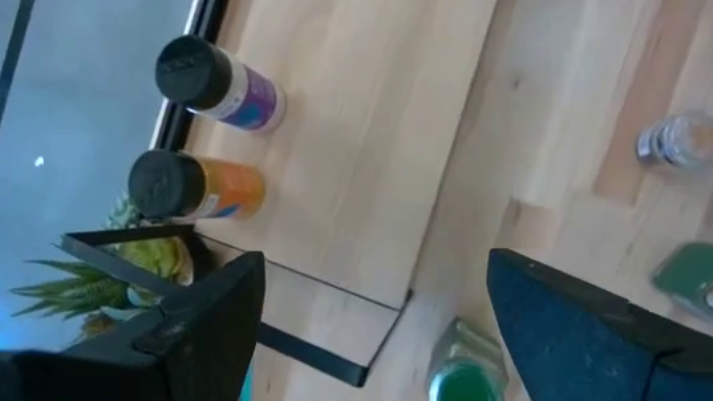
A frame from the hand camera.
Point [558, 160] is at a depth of 0.353 meters.
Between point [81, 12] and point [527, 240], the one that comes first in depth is point [527, 240].
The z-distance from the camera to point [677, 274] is 0.304 meters.
